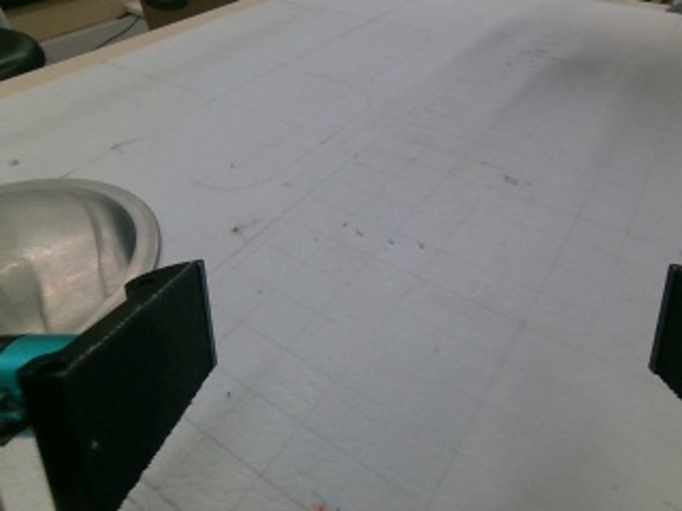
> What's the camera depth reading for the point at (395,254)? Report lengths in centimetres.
The distance from the camera to the point at (395,254) is 21.4 cm.
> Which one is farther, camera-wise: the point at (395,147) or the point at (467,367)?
In this photo, of the point at (395,147) and the point at (467,367), the more distant one is the point at (395,147).
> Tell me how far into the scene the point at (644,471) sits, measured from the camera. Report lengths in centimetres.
From the lens, the point at (644,471) is about 13.4 cm away.
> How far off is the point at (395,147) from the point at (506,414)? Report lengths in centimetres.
From the point at (506,414) to the point at (395,147) it is 18.5 cm.
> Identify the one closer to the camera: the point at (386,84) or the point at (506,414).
Of the point at (386,84) and the point at (506,414), the lower depth value goes to the point at (506,414).
